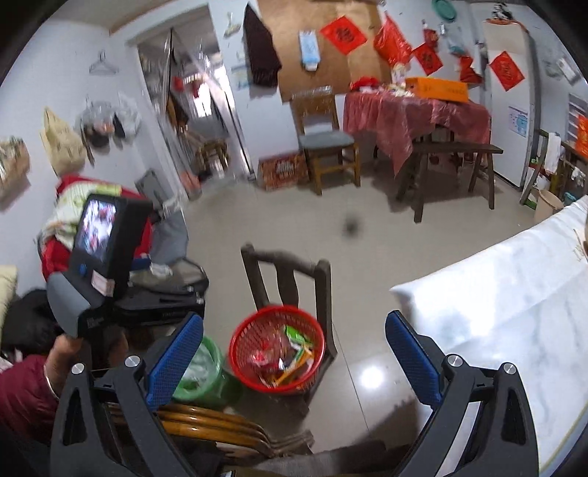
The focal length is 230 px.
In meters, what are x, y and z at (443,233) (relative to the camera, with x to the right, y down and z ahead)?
(0.922, -0.109, 1.202)

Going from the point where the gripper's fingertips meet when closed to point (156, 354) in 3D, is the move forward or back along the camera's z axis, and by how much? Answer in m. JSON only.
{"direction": "back", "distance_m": 0.057}

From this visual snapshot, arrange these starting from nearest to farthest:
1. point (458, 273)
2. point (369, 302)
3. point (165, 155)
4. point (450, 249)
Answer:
point (458, 273) → point (369, 302) → point (450, 249) → point (165, 155)

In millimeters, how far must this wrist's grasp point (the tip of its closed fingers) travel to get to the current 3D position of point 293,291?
472

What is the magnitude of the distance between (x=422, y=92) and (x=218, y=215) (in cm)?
182.1

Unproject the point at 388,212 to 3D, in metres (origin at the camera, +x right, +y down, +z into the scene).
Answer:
(0.633, -0.264, 1.455)

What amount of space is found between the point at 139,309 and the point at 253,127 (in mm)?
1988

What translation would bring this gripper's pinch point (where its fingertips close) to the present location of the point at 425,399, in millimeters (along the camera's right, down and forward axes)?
(48, 20, -68)

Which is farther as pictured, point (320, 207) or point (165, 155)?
point (165, 155)

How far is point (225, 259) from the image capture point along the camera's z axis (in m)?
1.394

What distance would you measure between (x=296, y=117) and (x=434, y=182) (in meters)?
1.337

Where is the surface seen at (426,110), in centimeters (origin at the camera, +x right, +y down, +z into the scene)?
(76.0, -81.9, 97.6)

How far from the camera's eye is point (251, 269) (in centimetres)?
62.1

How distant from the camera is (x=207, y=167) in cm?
286.4

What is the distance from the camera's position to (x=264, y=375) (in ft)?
1.645

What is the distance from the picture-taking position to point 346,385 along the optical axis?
71.7 cm

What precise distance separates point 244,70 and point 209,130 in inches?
55.53

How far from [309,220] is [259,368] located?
117.8 centimetres

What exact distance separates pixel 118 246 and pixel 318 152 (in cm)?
161.7

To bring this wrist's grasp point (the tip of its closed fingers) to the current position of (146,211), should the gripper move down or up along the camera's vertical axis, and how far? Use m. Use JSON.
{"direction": "up", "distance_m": 0.067}

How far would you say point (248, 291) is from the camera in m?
1.158

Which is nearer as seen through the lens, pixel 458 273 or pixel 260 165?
pixel 458 273

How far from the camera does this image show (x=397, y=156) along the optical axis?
1.175m

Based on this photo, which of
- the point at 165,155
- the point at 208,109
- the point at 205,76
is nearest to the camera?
the point at 205,76

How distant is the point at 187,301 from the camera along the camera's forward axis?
7.22 inches

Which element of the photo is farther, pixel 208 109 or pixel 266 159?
pixel 208 109

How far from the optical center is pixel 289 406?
675 mm
